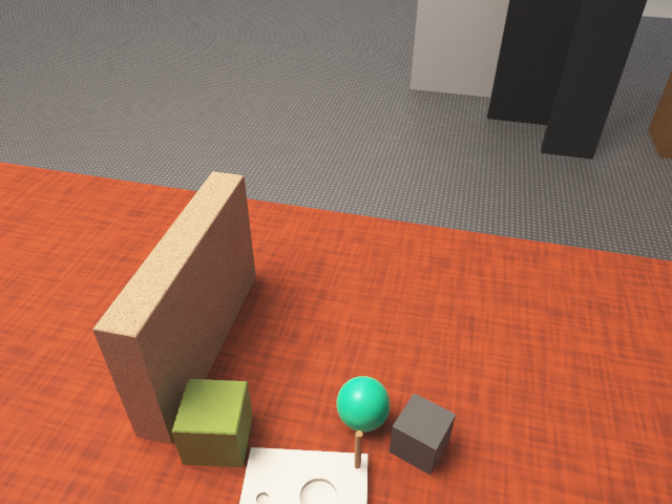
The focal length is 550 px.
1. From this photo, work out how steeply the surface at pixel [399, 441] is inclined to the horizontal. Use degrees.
approximately 90 deg
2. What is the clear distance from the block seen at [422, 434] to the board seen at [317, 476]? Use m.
approximately 0.019 m
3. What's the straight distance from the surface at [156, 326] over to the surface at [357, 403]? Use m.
approximately 0.166 m
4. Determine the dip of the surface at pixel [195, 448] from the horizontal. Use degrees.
approximately 90 deg
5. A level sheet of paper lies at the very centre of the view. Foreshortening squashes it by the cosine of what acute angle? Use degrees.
approximately 50 deg
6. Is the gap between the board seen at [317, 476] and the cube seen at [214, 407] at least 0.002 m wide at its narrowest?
yep
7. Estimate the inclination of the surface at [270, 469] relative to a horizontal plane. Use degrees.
approximately 0 deg
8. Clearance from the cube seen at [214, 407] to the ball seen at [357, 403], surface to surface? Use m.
approximately 0.072 m
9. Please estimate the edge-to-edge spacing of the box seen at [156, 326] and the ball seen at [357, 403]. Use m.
approximately 0.126 m
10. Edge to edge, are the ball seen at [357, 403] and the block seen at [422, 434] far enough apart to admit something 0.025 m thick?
nope
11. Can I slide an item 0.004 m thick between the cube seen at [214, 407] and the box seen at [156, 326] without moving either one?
yep
